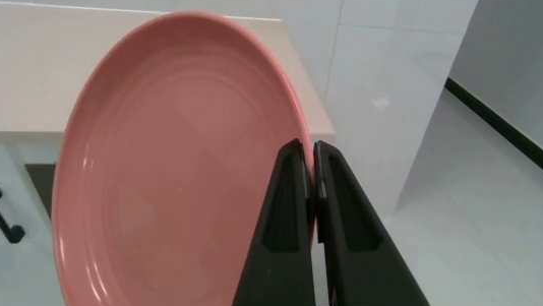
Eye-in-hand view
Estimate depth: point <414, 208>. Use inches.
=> 52.9 in
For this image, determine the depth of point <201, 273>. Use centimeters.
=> 16.4 cm
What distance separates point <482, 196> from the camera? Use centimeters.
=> 141.4 cm
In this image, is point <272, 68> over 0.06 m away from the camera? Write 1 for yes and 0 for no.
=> 1
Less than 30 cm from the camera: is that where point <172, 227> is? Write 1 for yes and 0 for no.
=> 1
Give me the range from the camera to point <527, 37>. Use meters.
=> 1.638 m
